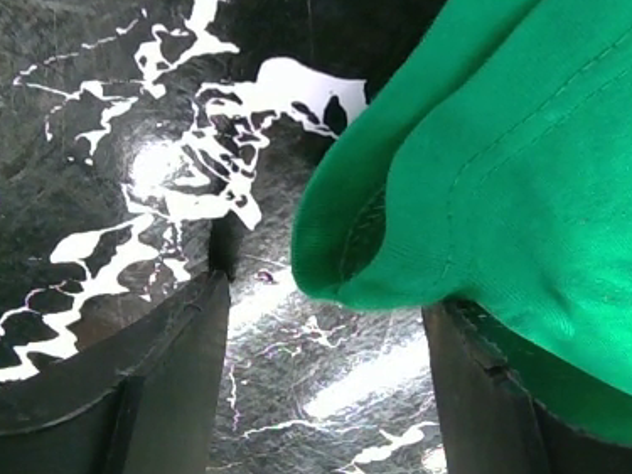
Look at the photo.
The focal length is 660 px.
<question>gripper axis vs the green cloth at pixel [614, 154]: inside 2 in? (yes/no)</question>
<answer>no</answer>
